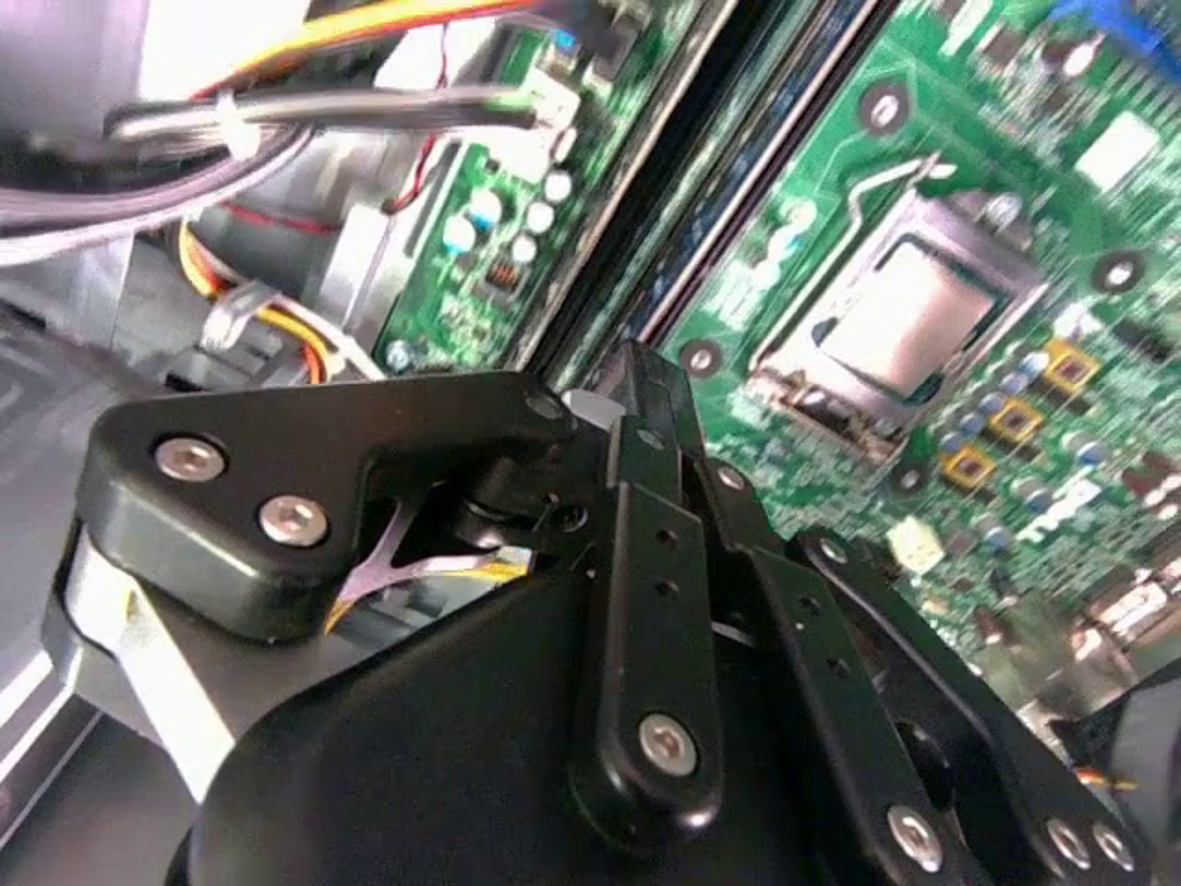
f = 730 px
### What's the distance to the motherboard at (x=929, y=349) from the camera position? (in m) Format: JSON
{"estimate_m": 0.191}

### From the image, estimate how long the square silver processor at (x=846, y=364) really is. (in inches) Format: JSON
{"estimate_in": 2.6}

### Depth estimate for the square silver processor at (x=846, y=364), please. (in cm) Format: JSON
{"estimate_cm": 19.6}

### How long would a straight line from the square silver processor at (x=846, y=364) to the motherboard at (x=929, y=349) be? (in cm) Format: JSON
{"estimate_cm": 2.1}

